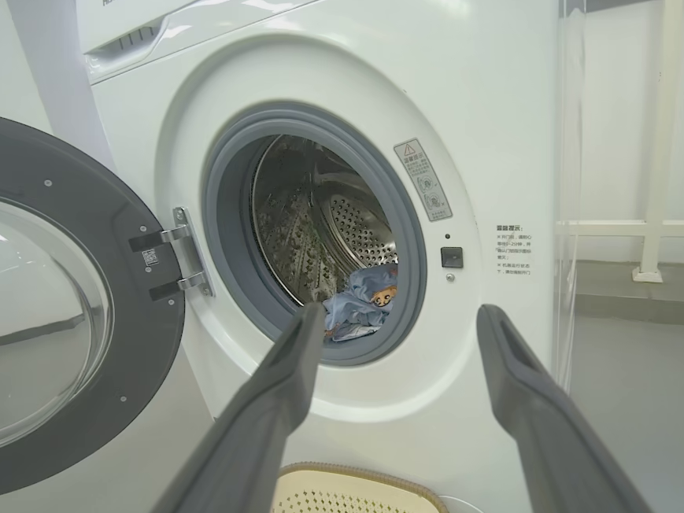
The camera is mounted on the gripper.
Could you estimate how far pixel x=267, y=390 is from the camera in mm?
78 millimetres
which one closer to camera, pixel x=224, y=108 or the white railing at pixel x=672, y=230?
pixel x=224, y=108
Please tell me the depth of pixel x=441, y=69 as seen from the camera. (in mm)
310 millimetres
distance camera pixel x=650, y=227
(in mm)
975 millimetres
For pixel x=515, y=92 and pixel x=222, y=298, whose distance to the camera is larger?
pixel x=222, y=298
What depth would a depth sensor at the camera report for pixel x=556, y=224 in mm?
305 millimetres
